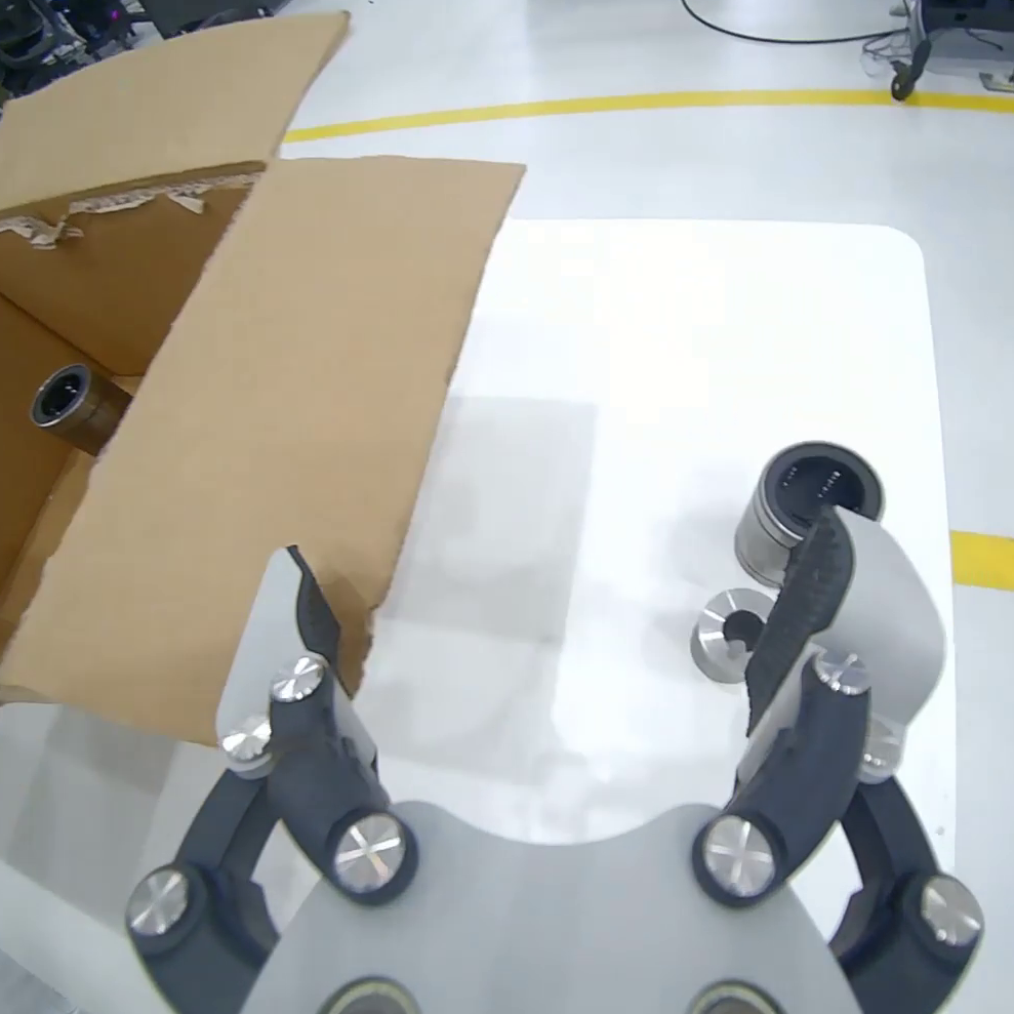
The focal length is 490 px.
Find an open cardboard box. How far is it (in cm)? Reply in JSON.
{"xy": [276, 389], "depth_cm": 15.2}
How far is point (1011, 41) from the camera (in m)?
1.33
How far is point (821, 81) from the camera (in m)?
1.42
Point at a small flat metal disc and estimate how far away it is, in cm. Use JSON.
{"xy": [726, 633], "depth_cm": 21.4}
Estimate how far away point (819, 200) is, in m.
1.21
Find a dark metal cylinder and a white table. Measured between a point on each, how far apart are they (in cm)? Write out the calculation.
Dark metal cylinder: pixel (65, 400), depth ≈ 31.1 cm
White table: pixel (704, 335), depth ≈ 33.1 cm
Gap in the image plane ≈ 43.8 cm
Depth gap = 33.1 − 31.1 = 2.0 cm
Distance = √(gap in the image plane² + depth gap²) = √(43.8² + 2.0²) = 43.8 cm
